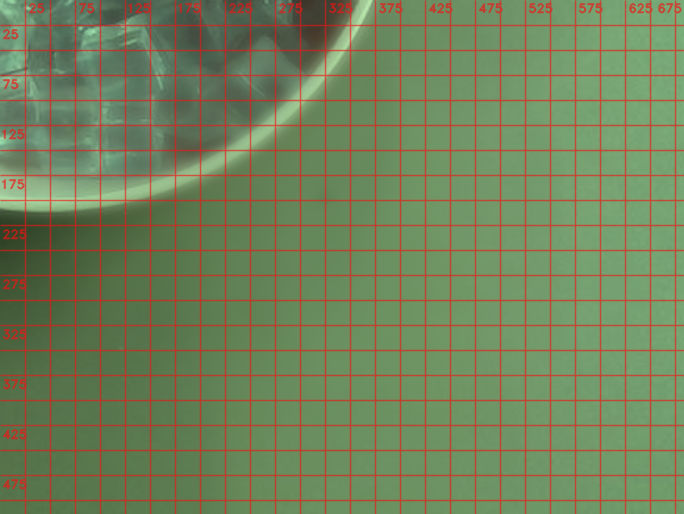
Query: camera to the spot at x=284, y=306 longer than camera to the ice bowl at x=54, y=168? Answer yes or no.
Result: Yes.
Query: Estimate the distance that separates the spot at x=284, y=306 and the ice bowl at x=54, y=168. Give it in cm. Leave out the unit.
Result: 10.3
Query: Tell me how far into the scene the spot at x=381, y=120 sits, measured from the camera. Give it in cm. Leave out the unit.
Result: 34.0
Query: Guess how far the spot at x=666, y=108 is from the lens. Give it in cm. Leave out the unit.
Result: 34.4
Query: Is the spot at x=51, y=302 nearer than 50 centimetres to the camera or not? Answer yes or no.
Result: Yes.
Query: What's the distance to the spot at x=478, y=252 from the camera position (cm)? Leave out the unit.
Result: 33.9
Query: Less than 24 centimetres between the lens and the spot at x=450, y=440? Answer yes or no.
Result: No.
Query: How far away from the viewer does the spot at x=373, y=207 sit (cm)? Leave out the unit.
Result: 33.8
